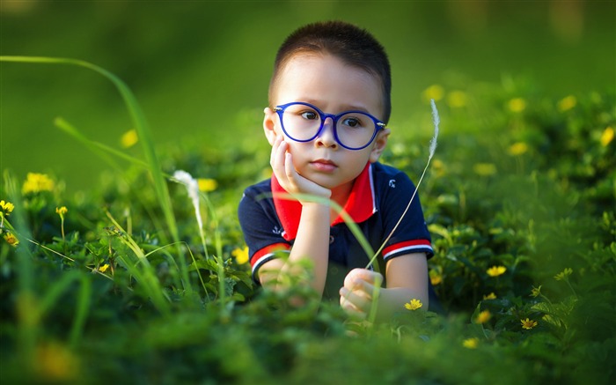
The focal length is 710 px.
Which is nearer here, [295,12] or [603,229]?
[603,229]

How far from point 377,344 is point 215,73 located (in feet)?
21.9

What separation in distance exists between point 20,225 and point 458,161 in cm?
302

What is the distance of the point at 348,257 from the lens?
2320 mm

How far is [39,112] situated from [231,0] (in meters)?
3.89

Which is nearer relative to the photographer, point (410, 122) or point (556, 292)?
point (556, 292)

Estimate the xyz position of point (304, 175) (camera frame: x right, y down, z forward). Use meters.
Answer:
(-0.01, -0.05, 2.20)

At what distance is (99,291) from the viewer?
4.94 feet

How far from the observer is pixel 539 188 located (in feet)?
10.9

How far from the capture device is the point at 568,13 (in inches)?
348

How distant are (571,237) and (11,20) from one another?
7.79 meters

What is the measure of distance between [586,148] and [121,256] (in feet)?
9.38

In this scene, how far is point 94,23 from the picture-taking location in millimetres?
8617

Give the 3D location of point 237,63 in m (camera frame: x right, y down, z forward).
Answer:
(-0.79, -1.44, 7.92)

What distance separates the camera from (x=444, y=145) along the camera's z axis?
4281 mm

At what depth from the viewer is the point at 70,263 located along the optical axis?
6.45 ft

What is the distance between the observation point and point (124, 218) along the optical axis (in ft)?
10.3

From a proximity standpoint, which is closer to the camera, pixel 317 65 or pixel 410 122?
pixel 317 65

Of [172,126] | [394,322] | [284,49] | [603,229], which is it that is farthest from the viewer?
[172,126]

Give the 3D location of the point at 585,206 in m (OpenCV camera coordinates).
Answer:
(1.29, 0.07, 3.29)

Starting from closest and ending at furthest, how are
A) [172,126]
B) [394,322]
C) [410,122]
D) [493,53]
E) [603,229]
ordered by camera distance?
1. [394,322]
2. [603,229]
3. [410,122]
4. [172,126]
5. [493,53]

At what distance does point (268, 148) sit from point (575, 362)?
10.0 feet

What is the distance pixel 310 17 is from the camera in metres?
8.93
